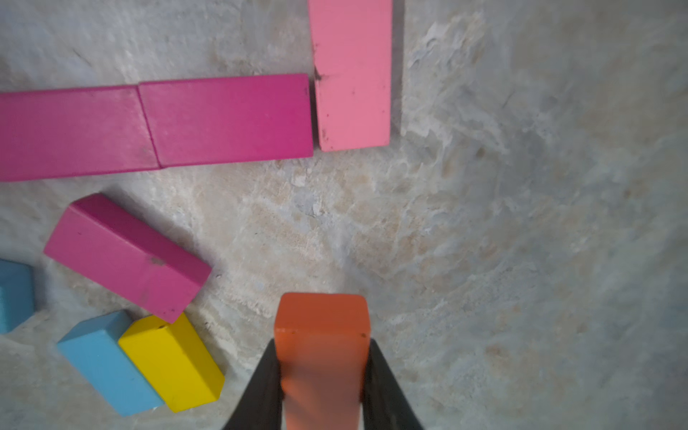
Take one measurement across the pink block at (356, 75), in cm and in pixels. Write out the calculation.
Real size ~ 2.9 cm
Opposite edges: (317, 75), (391, 75)
Apparent size = 391 - 317 = 74 px
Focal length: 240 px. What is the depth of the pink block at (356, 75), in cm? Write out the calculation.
Distance from the camera = focal length * real size / apparent size = 240 * 2.9 / 74 = 9.4 cm
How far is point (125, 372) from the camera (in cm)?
13.8
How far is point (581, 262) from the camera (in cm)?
16.0
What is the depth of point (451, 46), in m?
0.107
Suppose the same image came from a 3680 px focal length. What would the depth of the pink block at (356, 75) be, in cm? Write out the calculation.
Distance from the camera = focal length * real size / apparent size = 3680 * 2.9 / 74 = 144.2 cm
